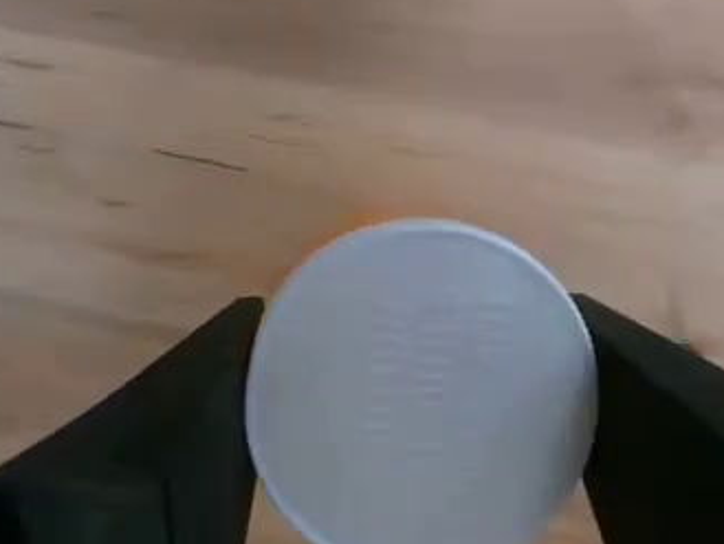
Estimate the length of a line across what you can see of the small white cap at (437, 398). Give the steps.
Actual size ≈ 4.3 cm
Edge pixels: (247, 398), (595, 398)
Size in pixels = 595 − 247 = 348 px
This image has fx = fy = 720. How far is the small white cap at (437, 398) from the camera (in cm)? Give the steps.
Depth = focal length × actual size / size in pixels = 720 × 4.3 / 348 = 8.9 cm
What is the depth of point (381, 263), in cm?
8.7
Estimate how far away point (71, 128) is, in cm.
15.8
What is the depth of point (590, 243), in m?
0.163
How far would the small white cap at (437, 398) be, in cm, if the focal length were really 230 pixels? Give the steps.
Depth = focal length × actual size / size in pixels = 230 × 4.3 / 348 = 2.8 cm
